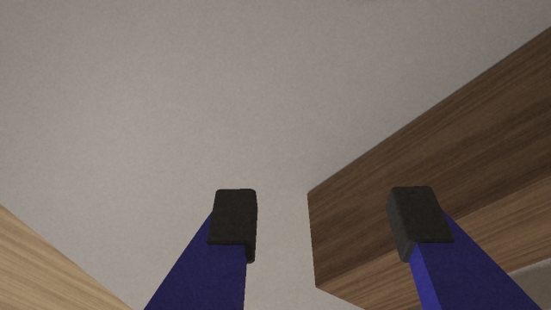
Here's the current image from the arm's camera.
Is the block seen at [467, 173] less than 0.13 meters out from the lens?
Yes

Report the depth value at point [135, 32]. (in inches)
Approx. 4.3 inches

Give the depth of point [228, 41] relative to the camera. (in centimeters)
Approx. 11.2 centimeters

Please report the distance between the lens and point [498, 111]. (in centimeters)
Approx. 10.8 centimeters

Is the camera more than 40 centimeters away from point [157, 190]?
No

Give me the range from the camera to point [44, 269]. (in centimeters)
Approx. 21.8 centimeters

